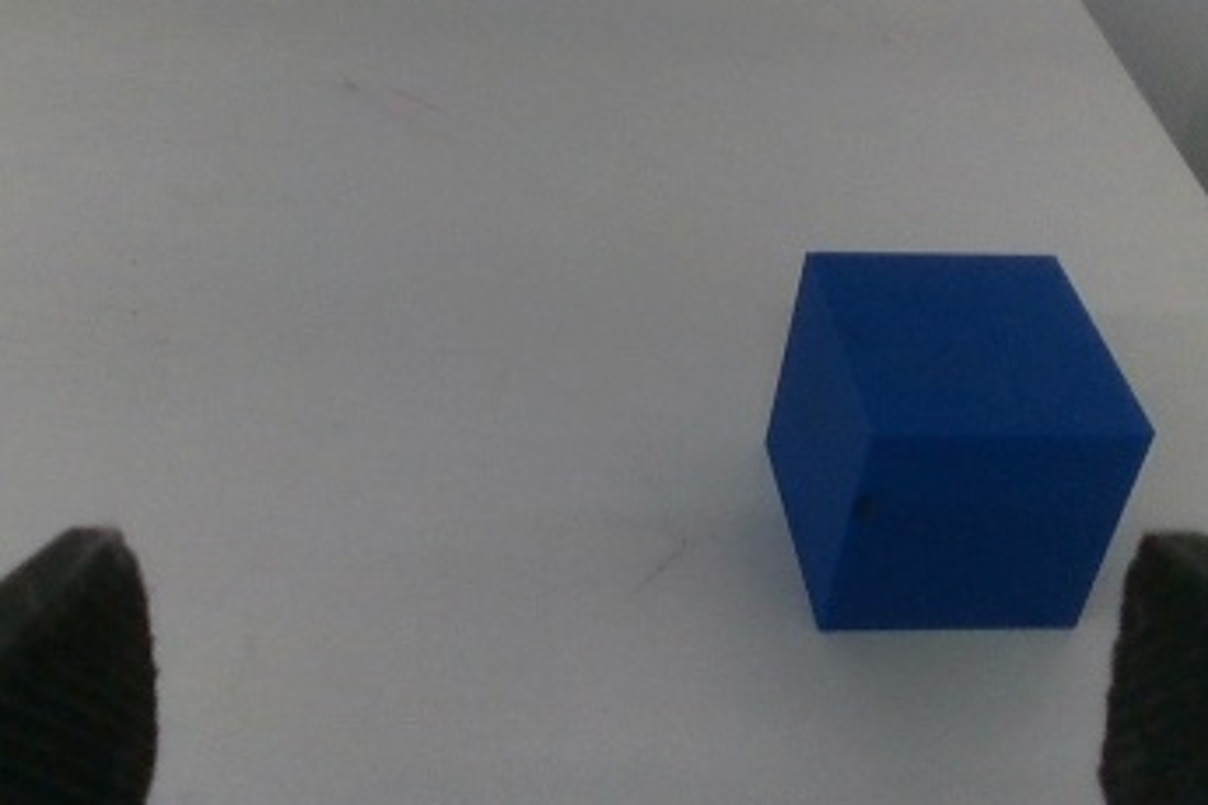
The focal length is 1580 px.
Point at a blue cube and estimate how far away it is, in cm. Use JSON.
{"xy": [957, 435], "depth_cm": 27.0}
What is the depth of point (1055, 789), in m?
0.278
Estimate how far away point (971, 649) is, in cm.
30.1
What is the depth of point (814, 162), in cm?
43.3
